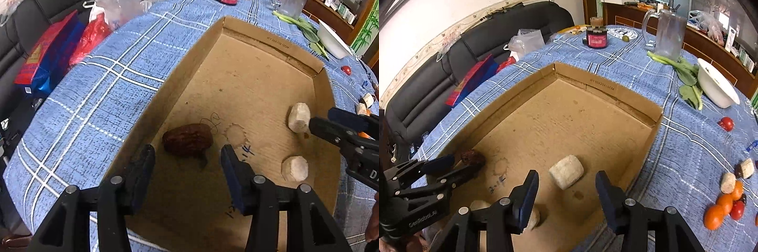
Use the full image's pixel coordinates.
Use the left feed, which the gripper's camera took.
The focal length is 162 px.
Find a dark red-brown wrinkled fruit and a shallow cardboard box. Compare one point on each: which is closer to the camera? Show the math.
Dark red-brown wrinkled fruit: pixel (188, 143), depth ~ 13.6 cm
Shallow cardboard box: pixel (194, 55), depth ~ 18.7 cm
Compare the depths: 13.6 < 18.7
Closer: dark red-brown wrinkled fruit
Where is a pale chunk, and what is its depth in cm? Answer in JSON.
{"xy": [298, 121], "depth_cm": 15.4}
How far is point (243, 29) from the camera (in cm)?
24.1
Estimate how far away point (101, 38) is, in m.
0.520
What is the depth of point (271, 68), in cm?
22.7
